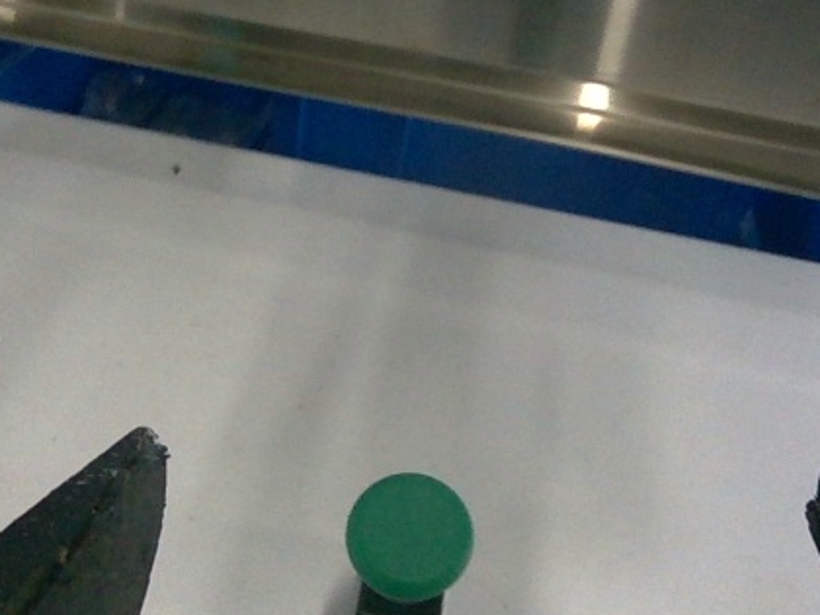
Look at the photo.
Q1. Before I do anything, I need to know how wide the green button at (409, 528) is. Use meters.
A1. About 0.037 meters, judging by the image.

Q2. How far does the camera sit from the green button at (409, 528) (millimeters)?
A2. Roughly 232 millimeters.

